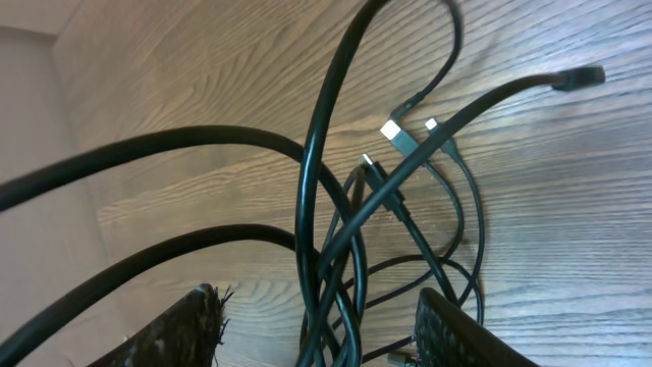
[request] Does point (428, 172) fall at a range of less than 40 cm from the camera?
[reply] Yes.
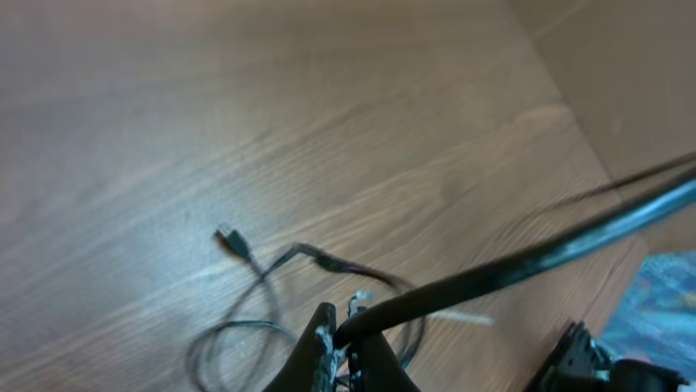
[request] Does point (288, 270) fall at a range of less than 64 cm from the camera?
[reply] Yes.
